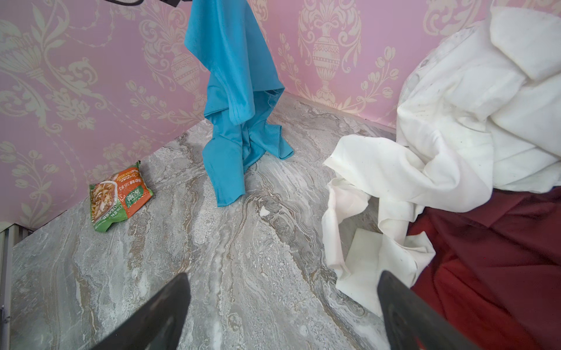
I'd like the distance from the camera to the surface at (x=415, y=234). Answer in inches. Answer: 10.8 in
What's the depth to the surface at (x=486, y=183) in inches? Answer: 9.0 in
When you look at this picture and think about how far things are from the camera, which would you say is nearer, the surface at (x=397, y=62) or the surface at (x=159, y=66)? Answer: the surface at (x=397, y=62)
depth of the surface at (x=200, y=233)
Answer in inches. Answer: 14.1 in
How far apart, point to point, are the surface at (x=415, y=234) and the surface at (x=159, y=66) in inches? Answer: 26.6 in
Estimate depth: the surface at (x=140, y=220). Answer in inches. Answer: 15.8 in
